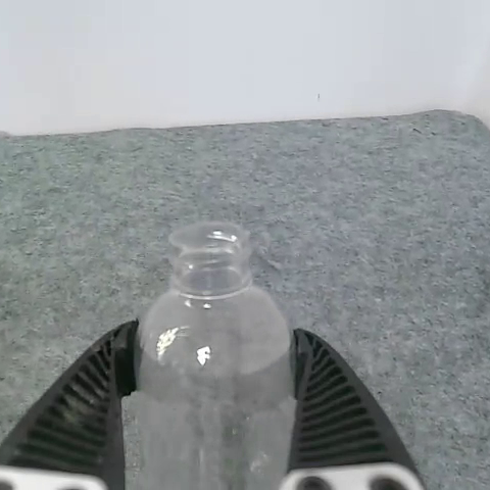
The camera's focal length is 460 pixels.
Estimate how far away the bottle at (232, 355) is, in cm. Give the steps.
Physical size ~ 4.1 cm
Opposite edges: (136, 355), (292, 355)
Size in the image = 292 - 136 = 156 px
Depth = focal length * physical size / size in the image = 460 * 4.1 / 156 = 12.1 cm
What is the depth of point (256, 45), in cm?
42.3
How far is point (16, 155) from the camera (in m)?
0.393
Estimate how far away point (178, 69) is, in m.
0.423
